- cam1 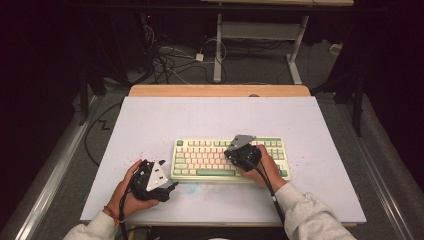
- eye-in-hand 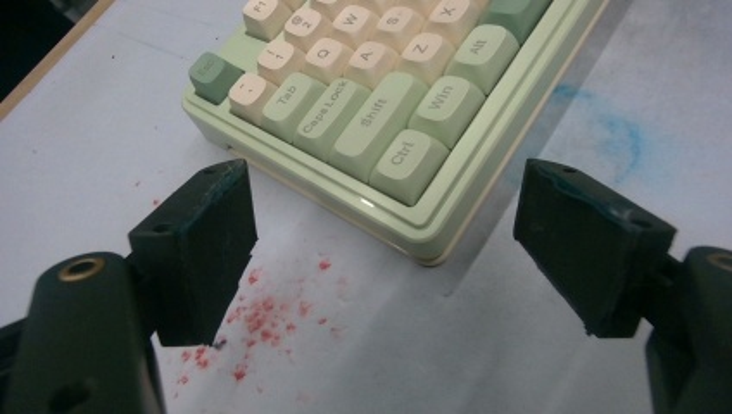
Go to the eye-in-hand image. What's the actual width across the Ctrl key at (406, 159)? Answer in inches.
0.6 inches

